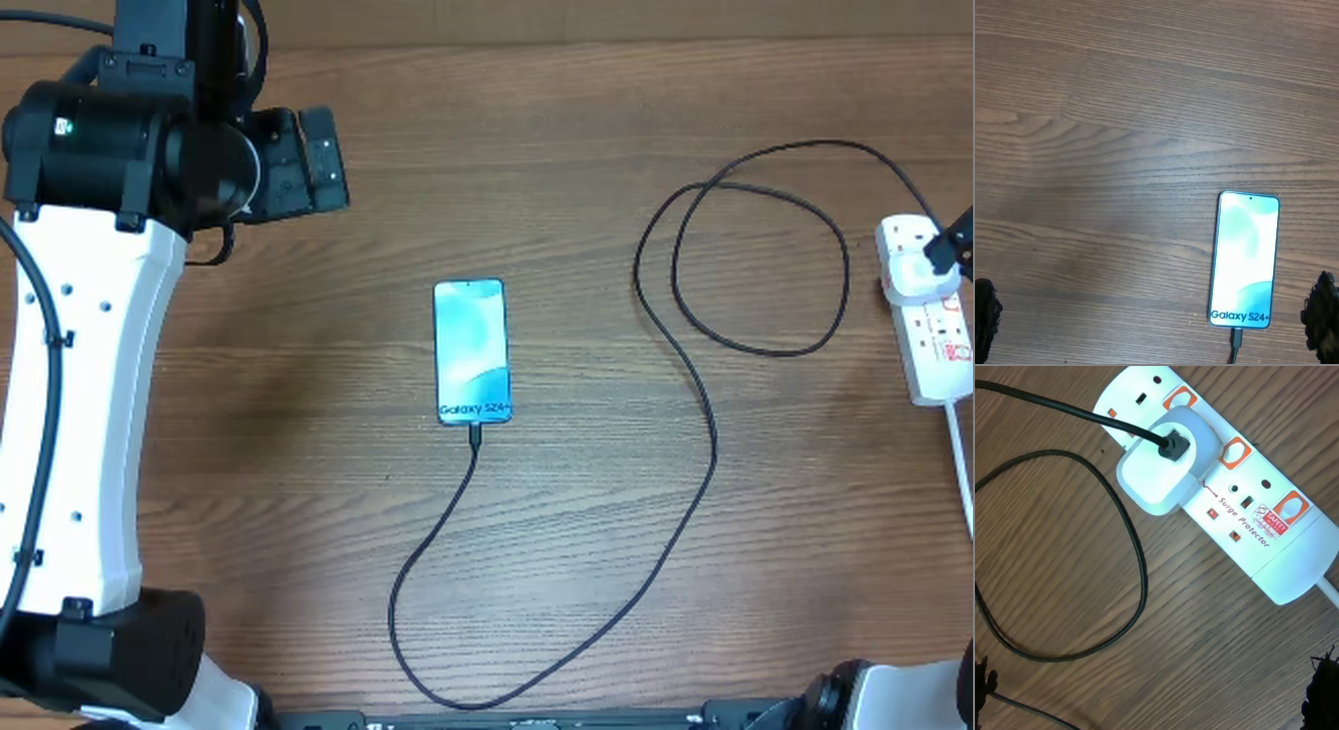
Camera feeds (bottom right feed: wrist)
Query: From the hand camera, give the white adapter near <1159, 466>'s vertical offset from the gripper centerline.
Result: The gripper's vertical error to the white adapter near <1159, 466>, expressed in its own frame, is 31 mm up.
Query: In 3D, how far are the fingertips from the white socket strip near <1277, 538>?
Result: The white socket strip near <1277, 538> lies roughly 168 mm from the fingertips.
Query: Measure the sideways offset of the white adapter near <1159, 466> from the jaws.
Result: To line the gripper up with the white adapter near <1159, 466>, it needs to move 5 mm to the right.
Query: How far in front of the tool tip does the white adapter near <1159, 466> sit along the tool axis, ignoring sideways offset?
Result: The approach-axis offset between the TCP and the white adapter near <1159, 466> is 148 mm.
